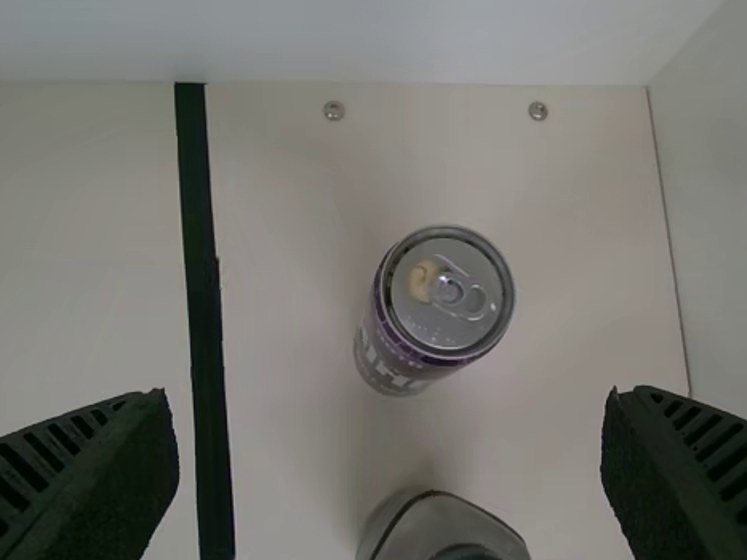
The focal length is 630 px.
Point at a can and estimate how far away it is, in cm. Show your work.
Location: (442, 295)
Edge pixels: (393, 246), (461, 367)
Size in the image = √((461 − 393)² + (367 − 246)²) = 139 px
Actual size ≈ 5.4 cm
Depth = focal length × actual size ÷ size in the image = 630 × 5.4 ÷ 139 = 24.5 cm
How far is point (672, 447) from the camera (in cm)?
9.3
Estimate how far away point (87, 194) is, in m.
0.37
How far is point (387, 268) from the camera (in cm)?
24.6
